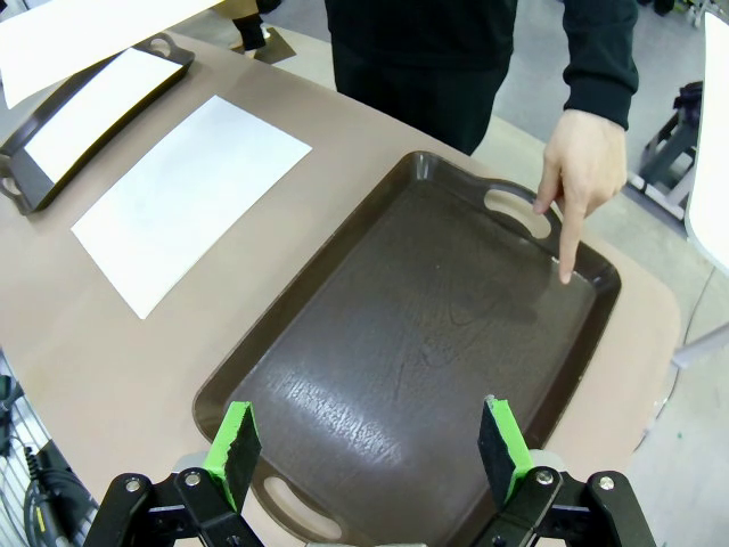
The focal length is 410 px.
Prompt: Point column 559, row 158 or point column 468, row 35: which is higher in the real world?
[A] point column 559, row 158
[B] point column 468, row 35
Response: [A]

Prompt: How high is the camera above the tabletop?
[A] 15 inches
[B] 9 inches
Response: [A]

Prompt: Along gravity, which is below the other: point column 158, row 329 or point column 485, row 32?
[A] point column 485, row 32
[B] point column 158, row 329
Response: [B]

